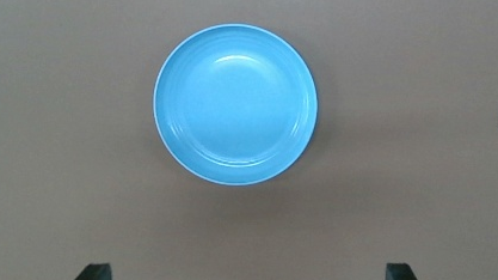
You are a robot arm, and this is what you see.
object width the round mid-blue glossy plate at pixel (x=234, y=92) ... 7.8in
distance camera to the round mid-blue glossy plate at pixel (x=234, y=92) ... 22.7in
